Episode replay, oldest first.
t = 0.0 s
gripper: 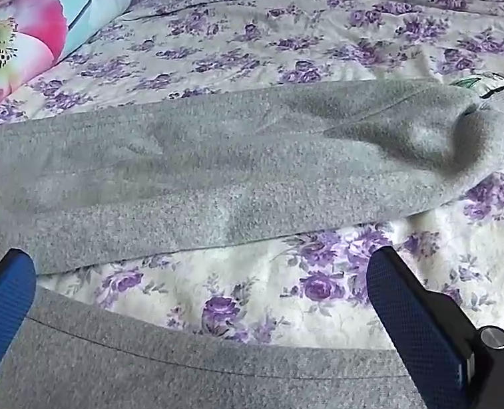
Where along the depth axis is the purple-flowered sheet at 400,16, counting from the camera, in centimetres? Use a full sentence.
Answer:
The image puts the purple-flowered sheet at 400,16 at a depth of 42.6 centimeters.
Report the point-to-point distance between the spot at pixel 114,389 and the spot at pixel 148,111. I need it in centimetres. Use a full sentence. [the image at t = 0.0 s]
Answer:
In the real scene, the spot at pixel 114,389 and the spot at pixel 148,111 are separated by 24.4 centimeters, point to point.
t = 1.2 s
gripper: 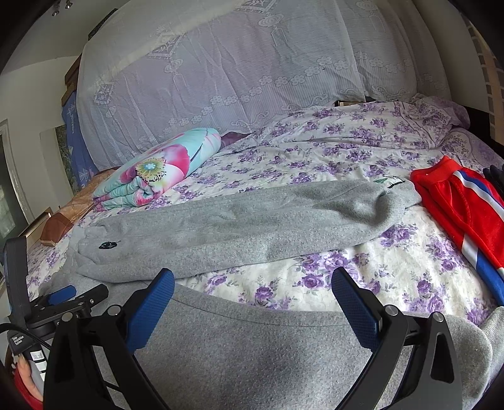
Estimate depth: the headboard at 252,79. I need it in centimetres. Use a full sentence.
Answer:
The distance between the lens and the headboard at 252,79 is 59.1 centimeters.
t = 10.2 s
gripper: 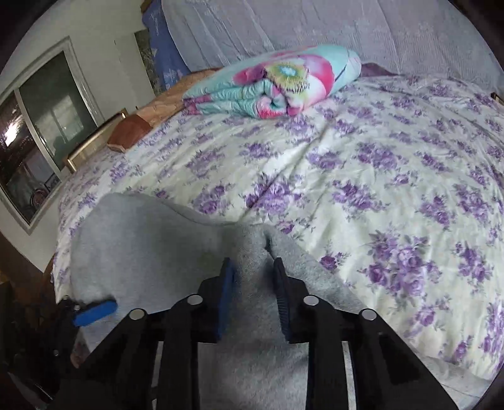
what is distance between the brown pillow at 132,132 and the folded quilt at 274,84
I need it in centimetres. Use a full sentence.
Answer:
Between the brown pillow at 132,132 and the folded quilt at 274,84, the distance is 49.5 centimeters.
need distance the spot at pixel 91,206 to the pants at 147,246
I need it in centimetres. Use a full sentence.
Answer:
Taking depth into account, the spot at pixel 91,206 and the pants at 147,246 are 31.7 centimeters apart.
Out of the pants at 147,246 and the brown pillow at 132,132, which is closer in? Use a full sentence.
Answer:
Depth-wise, of the pants at 147,246 and the brown pillow at 132,132, the nearer is the pants.
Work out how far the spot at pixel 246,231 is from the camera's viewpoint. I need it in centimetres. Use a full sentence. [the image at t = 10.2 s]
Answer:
The range from the camera to the spot at pixel 246,231 is 14.1 centimeters.
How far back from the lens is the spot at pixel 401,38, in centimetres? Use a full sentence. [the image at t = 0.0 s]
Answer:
The camera is separated from the spot at pixel 401,38 by 40.2 centimeters.
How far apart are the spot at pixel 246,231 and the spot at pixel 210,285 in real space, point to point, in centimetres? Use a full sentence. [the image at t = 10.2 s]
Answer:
The real-world distance between the spot at pixel 246,231 and the spot at pixel 210,285 is approximately 6.0 centimeters.
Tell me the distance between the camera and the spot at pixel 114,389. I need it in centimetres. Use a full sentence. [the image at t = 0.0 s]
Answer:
The camera is separated from the spot at pixel 114,389 by 15.1 centimeters.
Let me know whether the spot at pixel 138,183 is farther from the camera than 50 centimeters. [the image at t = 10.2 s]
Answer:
Nope
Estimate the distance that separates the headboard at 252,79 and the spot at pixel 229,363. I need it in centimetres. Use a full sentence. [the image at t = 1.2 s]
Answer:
A straight line from the headboard at 252,79 to the spot at pixel 229,363 would be 77.6 centimeters long.
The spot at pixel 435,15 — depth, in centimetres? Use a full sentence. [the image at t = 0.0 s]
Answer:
The spot at pixel 435,15 is at a depth of 42.0 centimeters.
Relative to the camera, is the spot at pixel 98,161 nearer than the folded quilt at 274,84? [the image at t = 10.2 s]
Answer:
Nope
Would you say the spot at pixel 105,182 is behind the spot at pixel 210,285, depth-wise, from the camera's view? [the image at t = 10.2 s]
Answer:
Yep
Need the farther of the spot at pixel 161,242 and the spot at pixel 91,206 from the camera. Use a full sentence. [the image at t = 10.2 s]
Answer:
Between the spot at pixel 161,242 and the spot at pixel 91,206, the greater distance from the camera belongs to the spot at pixel 91,206.
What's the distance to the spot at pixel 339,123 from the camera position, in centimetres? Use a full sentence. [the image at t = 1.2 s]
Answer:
The camera's distance to the spot at pixel 339,123 comes out to 49.5 centimeters.
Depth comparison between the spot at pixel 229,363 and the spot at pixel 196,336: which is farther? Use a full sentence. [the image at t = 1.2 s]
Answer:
When the spot at pixel 229,363 and the spot at pixel 196,336 are compared by camera distance, the farther is the spot at pixel 196,336.
